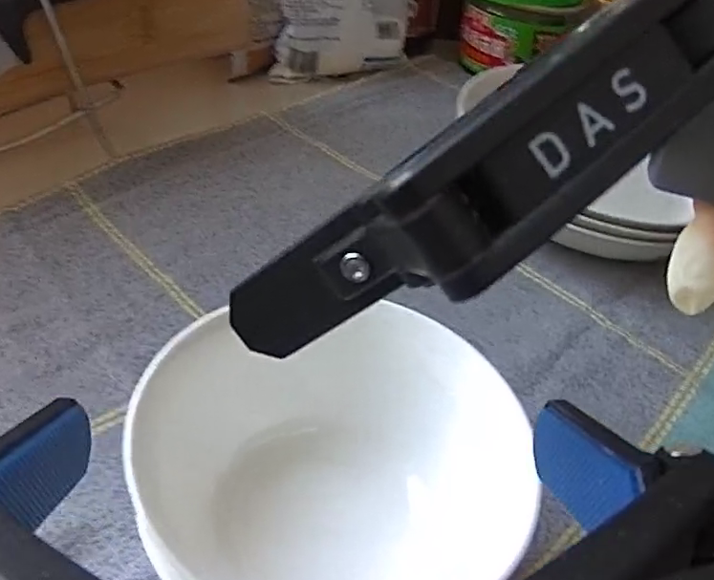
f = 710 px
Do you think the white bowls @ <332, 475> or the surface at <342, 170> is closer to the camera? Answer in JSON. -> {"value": "white bowls @ <332, 475>"}
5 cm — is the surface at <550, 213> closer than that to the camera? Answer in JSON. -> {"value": false}
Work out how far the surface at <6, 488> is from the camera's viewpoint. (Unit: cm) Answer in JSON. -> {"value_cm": 9.8}
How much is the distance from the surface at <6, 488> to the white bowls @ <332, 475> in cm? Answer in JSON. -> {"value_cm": 13.4}
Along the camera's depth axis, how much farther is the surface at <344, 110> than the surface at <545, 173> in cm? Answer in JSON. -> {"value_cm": 37.8}
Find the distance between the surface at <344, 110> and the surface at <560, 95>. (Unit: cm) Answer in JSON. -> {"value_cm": 39.5}
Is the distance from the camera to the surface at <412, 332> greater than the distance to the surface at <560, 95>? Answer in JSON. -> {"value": true}
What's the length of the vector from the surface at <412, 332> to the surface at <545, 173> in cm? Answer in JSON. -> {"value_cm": 12.0}
